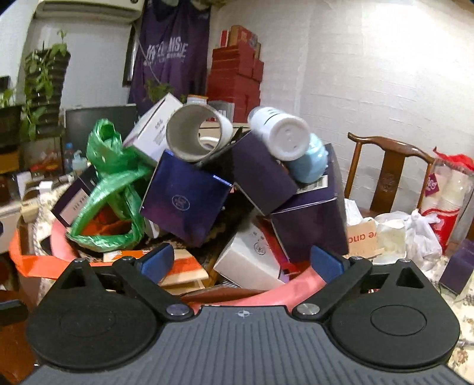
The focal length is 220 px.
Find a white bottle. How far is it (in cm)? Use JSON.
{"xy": [285, 133], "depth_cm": 15.7}
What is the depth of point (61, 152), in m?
0.69
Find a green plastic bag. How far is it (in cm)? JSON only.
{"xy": [117, 166], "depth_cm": 17.8}
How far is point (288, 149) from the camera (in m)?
0.16
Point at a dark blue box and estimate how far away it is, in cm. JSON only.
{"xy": [185, 198], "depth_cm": 16.2}
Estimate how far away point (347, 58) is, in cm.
117.0
